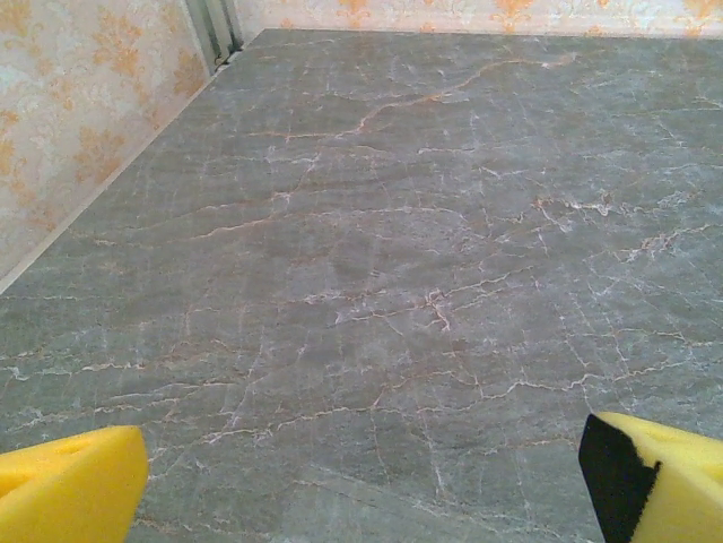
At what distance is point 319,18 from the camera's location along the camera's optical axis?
0.435 meters

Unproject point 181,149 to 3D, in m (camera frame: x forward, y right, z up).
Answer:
(0.313, -0.124, 0.087)

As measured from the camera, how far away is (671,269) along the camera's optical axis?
204mm

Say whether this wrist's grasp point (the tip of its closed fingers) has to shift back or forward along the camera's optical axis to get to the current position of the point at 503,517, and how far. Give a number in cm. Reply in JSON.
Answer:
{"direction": "forward", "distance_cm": 5.2}

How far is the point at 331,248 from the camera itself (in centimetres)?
23.5

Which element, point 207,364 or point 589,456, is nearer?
point 589,456

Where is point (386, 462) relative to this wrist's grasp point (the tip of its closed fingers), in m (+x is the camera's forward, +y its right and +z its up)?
(0.067, 0.010, -0.034)

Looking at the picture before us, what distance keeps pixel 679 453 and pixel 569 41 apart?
388 mm

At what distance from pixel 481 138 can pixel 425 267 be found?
0.383 feet

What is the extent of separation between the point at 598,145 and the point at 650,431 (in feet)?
0.784

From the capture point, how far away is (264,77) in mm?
375

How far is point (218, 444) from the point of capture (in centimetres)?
17.1

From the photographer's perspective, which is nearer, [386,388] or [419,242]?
[386,388]

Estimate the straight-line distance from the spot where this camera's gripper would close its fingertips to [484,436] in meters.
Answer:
0.088

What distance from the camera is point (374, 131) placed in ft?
0.996

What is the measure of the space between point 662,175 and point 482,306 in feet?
0.461

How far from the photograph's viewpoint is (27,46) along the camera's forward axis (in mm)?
301

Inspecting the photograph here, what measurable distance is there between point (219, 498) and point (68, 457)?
9.6cm

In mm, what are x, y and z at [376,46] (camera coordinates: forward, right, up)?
(393, 18, 200)

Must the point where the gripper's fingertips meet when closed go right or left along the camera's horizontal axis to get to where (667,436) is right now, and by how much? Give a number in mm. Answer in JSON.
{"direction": "right", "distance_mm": 53}

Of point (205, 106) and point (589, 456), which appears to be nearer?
point (589, 456)

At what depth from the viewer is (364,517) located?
0.150m

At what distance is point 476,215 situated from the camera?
0.789 feet

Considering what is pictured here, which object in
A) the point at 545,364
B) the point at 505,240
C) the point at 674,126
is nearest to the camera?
the point at 545,364

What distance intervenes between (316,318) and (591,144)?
7.94 inches

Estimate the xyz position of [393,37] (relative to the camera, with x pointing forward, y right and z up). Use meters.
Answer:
(0.402, 0.034, 0.213)

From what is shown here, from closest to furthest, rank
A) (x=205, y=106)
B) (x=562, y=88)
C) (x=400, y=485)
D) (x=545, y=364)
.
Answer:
1. (x=400, y=485)
2. (x=545, y=364)
3. (x=562, y=88)
4. (x=205, y=106)
